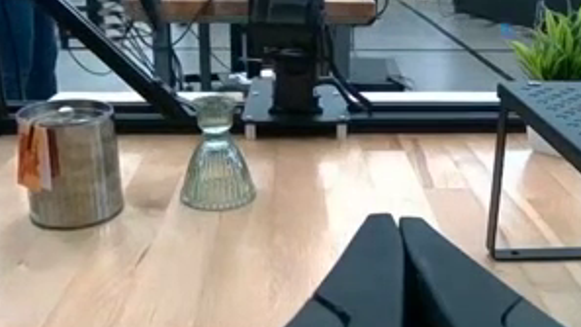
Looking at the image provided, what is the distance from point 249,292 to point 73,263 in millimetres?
141

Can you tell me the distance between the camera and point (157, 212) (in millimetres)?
572

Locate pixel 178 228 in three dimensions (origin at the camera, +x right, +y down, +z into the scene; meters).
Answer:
(-0.092, 0.054, 0.543)

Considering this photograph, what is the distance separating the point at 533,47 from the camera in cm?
67.7

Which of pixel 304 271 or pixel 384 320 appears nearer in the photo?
pixel 384 320

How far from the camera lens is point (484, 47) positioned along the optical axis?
3832 mm

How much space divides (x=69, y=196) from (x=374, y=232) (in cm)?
48.1

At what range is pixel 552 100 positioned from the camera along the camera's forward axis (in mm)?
404

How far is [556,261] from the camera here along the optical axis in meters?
0.479

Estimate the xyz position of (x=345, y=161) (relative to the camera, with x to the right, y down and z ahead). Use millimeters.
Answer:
(60, -2, 678)

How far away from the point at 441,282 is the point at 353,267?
0.012 m

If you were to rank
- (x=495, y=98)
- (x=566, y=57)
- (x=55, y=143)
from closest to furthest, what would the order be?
1. (x=55, y=143)
2. (x=566, y=57)
3. (x=495, y=98)

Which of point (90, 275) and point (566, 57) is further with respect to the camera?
point (566, 57)

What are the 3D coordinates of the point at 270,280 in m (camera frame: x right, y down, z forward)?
(-0.013, 0.084, 0.464)

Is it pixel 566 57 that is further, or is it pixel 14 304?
pixel 566 57

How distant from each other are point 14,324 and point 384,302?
403 mm

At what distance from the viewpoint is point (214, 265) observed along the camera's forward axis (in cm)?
48.6

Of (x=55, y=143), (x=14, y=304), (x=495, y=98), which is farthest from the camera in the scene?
(x=495, y=98)

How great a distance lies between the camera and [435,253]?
8.8 centimetres

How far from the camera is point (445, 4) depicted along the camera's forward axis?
181.45 inches

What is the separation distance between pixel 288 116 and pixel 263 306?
355 millimetres

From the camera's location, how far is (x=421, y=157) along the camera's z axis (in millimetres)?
688

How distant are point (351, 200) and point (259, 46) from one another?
227 millimetres
